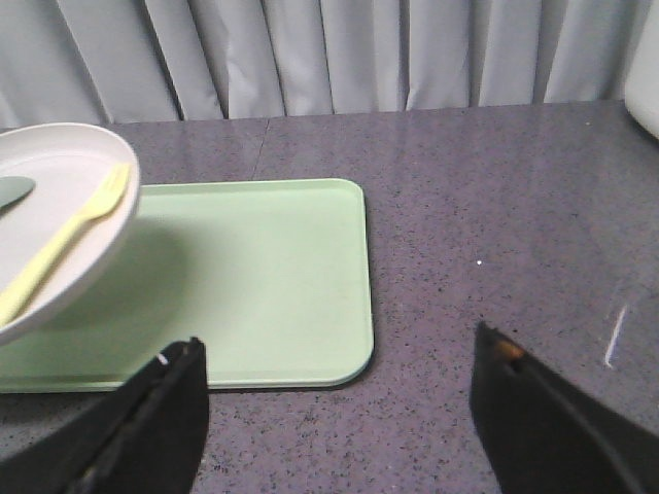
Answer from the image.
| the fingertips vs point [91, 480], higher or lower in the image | Higher. |
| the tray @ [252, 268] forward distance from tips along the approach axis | 32 cm. |
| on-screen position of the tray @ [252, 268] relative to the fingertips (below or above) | Above. |
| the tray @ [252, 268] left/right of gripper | Left. |
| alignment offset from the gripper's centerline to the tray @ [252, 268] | Left: 7 cm, then down: 12 cm. |
